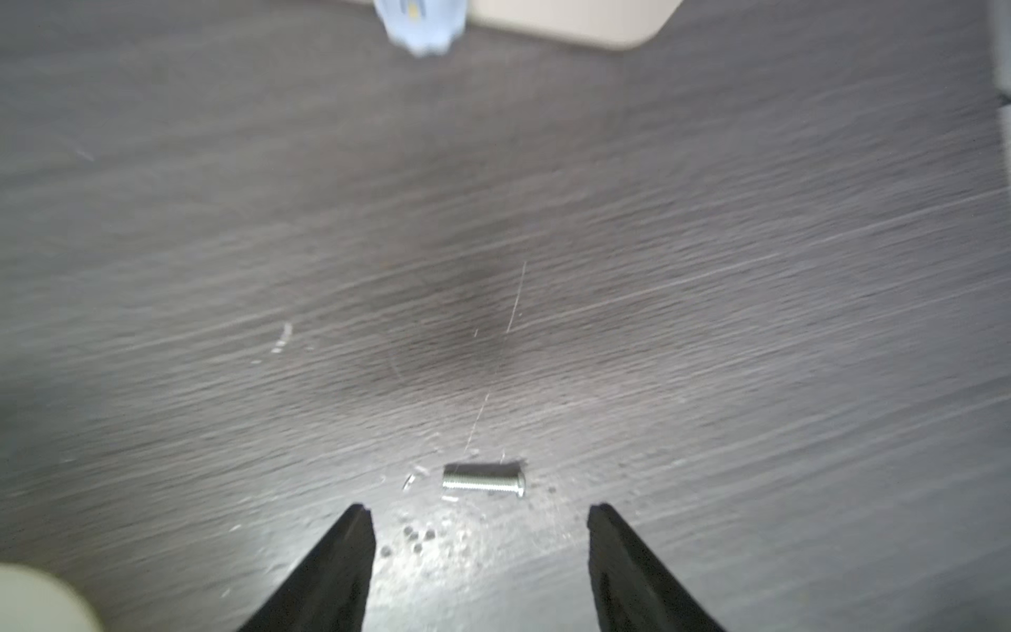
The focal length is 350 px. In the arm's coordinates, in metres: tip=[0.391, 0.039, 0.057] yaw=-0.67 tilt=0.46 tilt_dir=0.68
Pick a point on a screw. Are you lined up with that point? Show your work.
Screw: at (461, 477)
Where the gripper would land: (478, 452)
Error right in the image ≈ -0.007 m
Error up in the image ≈ -0.009 m
Image right, in the arm's axes = (cos(yaw), sin(yaw)) = (cos(-0.67), sin(-0.67)) = (0.784, -0.621)
Image up, in the arm's axes = (-sin(yaw), cos(yaw)) = (0.621, 0.784)
Move = error right × image right + error up × image up = -0.007 × (0.784, -0.621) + (-0.009) × (0.621, 0.784) = (-0.011, -0.003) m
Target = tip + move = (0.391, 0.039) + (-0.011, -0.003) = (0.380, 0.036) m
Distance to move = √((-0.011)² + (-0.003)²) = 0.011 m
Lined up (within 0.02 m)? 0.011 < 0.02, so yes
